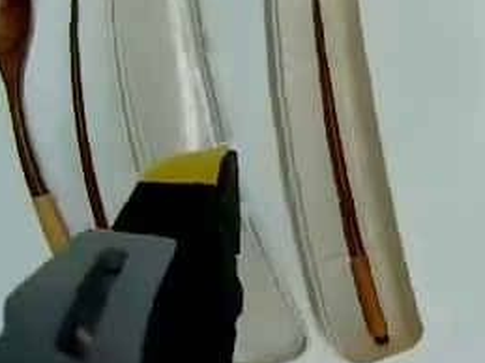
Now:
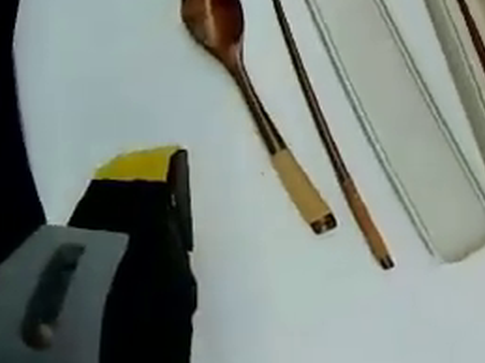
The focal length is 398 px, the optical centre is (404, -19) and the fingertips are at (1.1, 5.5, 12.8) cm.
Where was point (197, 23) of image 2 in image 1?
out of view
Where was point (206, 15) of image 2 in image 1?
out of view
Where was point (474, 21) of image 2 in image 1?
[329, 67]
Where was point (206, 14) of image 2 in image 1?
out of view
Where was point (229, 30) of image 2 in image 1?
[13, 33]
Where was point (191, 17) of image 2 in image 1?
out of view
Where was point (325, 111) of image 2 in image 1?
[93, 149]
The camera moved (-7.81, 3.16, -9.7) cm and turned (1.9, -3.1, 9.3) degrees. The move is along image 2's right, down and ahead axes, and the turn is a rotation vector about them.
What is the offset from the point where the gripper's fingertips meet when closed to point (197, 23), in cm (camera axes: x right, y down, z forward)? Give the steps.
In image 1: out of view, so can't triangulate
Estimated depth ≈ 22.4 cm
Right of the camera ≈ -12.9 cm
Down from the camera ≈ 2.6 cm
From the fingertips = (right, down, depth) - fingertips = (-12.9, 2.6, 22.4) - (1.1, 5.5, 12.8) = (-14.0, -2.9, 9.6) cm
Between the fingers? no
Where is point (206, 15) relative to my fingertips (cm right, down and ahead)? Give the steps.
In image 1: out of view, so can't triangulate
Estimated depth ≈ 22.7 cm
Right of the camera ≈ -12.4 cm
Down from the camera ≈ 2.1 cm
From the fingertips = (right, down, depth) - fingertips = (-12.4, 2.1, 22.7) - (1.1, 5.5, 12.8) = (-13.5, -3.4, 9.9) cm
Between the fingers? no
